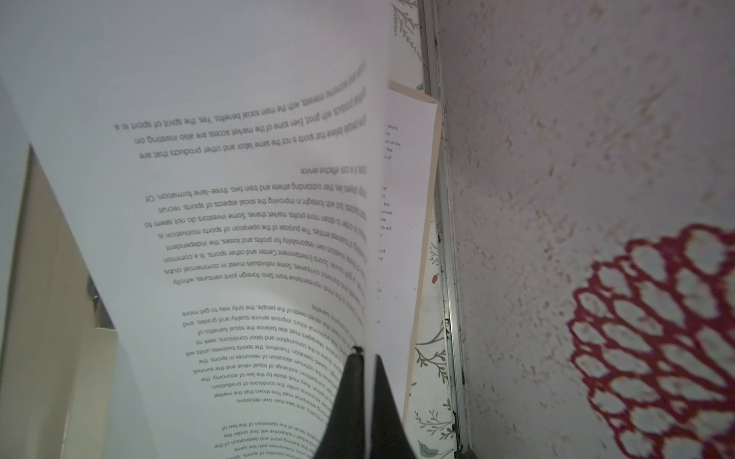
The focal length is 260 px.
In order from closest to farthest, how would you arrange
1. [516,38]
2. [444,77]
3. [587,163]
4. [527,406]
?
[587,163] → [516,38] → [527,406] → [444,77]

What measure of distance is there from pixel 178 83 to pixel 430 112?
0.194 metres

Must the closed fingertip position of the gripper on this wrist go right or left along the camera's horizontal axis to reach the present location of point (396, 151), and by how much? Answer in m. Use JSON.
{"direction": "right", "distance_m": 0.028}

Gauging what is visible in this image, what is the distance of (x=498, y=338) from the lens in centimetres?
26.9

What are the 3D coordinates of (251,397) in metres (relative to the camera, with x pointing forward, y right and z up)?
(0.164, -0.073, -0.104)

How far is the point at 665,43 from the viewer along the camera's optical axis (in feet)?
0.474

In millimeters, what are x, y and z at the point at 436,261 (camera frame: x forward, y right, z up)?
(248, 68, -34)

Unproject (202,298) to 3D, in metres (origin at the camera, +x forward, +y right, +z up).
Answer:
(0.151, -0.096, -0.042)

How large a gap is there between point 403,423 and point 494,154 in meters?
0.254

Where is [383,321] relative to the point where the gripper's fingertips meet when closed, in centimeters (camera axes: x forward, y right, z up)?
(13.2, 1.7, -3.0)

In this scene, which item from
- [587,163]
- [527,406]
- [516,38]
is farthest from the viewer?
[527,406]

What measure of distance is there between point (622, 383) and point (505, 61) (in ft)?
0.827

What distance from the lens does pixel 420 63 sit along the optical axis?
240 millimetres

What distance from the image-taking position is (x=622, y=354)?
0.176m

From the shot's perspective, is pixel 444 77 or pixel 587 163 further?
pixel 444 77

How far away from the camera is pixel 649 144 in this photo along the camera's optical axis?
0.154 meters

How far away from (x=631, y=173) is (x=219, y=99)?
246 mm

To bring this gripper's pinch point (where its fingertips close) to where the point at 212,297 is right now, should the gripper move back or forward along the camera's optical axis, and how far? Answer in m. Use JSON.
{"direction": "forward", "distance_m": 0.057}

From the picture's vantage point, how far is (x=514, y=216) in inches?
9.45

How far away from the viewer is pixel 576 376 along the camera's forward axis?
205 mm

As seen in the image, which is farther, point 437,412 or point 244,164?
point 437,412

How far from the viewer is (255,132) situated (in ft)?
0.433

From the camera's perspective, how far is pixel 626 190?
16.6cm

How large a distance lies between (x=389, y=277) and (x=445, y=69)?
232 millimetres

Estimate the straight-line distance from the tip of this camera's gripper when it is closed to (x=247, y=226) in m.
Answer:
0.093

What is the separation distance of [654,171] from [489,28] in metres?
0.178

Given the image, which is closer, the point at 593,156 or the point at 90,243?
the point at 90,243
